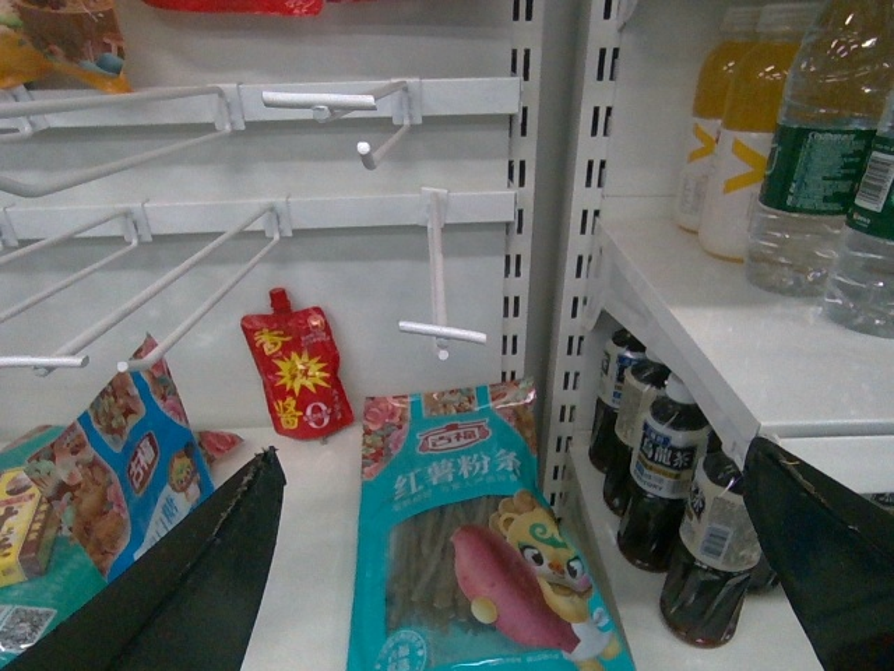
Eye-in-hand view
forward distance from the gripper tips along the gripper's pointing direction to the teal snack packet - 21.6 cm.
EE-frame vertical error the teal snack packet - 29.5 cm down.
